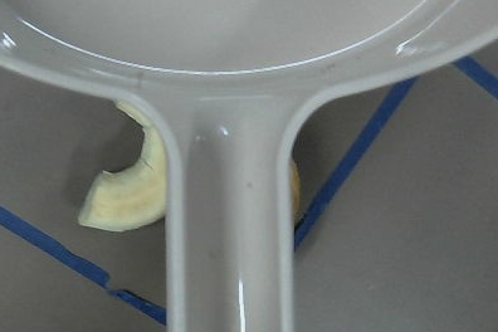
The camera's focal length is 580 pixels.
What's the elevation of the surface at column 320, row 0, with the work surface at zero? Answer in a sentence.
It's 0.154 m up.
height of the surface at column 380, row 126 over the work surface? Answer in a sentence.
Its height is 0.000 m.
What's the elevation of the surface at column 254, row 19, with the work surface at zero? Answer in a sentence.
It's 0.146 m up.
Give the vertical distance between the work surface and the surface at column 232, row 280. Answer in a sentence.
It's 0.220 m up.
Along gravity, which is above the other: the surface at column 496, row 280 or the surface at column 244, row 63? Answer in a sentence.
It's the surface at column 244, row 63.
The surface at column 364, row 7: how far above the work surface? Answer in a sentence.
Its height is 0.159 m.
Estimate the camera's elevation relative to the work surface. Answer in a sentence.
It's 0.357 m up.
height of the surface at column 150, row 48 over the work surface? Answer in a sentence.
Its height is 0.141 m.
